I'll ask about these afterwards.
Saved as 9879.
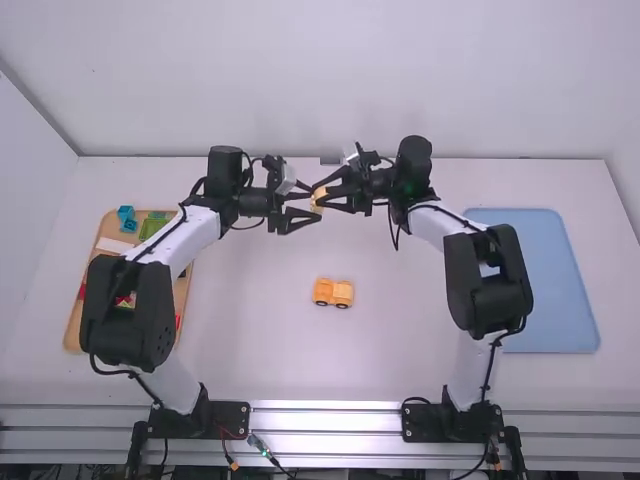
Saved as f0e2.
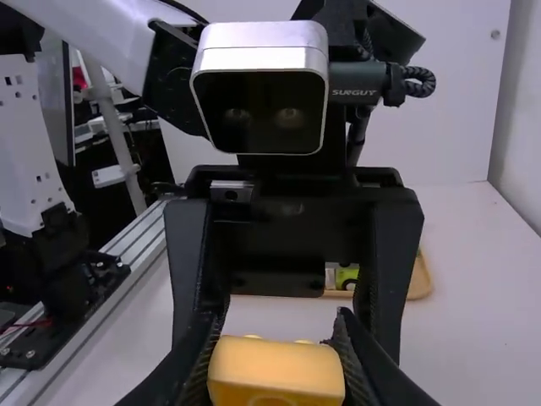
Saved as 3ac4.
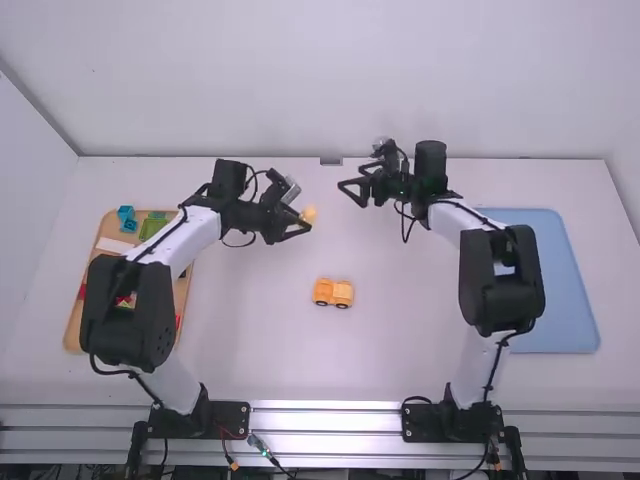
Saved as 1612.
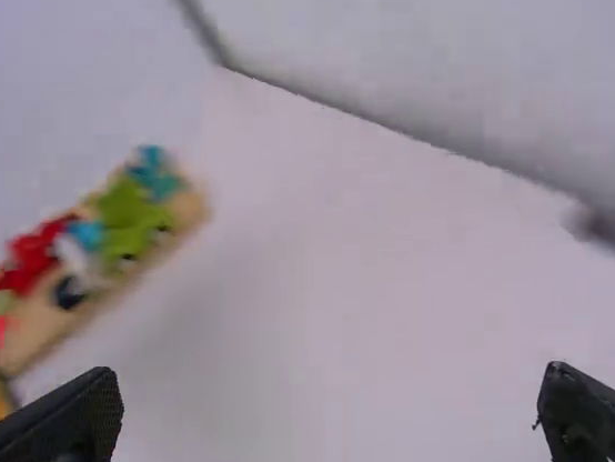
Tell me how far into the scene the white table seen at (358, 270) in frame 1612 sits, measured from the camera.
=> 37.7cm
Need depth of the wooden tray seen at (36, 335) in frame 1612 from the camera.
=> 52.5cm
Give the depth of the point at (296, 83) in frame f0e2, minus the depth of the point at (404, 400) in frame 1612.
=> -18.1cm
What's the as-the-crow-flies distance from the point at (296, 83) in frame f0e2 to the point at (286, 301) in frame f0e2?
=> 44.0cm
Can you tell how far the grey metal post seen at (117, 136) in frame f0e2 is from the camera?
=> 113.3cm
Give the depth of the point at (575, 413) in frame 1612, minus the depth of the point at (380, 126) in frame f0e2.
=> -68.0cm
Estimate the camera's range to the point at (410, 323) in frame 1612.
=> 31.8cm
